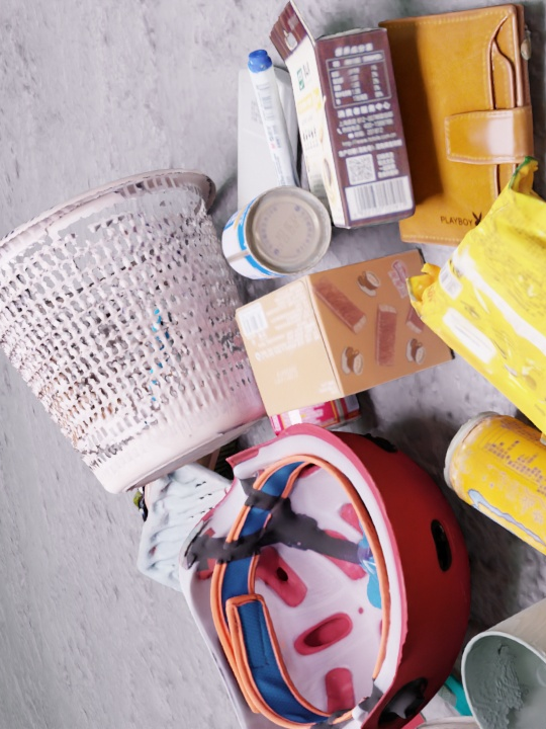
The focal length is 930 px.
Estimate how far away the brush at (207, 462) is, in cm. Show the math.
Edges: (138, 507), (227, 440)
Actual size across the view ≈ 10.6 cm
Size in the image = √((227 − 138)² + (507 − 440)²) = 111 px
Distance from the camera = focal length × actual size / size in the image = 930 × 10.6 / 111 = 88.8 cm
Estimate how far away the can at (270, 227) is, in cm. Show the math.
Edges: (222, 232), (331, 232)
Actual size across the view ≈ 7.2 cm
Size in the image = 331 − 222 = 109 px
Distance from the camera = focal length × actual size / size in the image = 930 × 7.2 / 109 = 61.4 cm
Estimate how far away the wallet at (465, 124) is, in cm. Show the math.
Edges: (433, 15), (455, 246)
Actual size across the view ≈ 13.0 cm
Size in the image = √((455 − 433)² + (246 − 15)²) = 232 px
Distance from the camera = focal length × actual size / size in the image = 930 × 13.0 / 232 = 52.1 cm
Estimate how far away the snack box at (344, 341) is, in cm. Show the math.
Edges: (235, 320), (424, 264)
Actual size across the view ≈ 12.9 cm
Size in the image = √((424 − 235)² + (320 − 264)²) = 197 px
Distance from the camera = focal length × actual size / size in the image = 930 × 12.9 / 197 = 60.9 cm
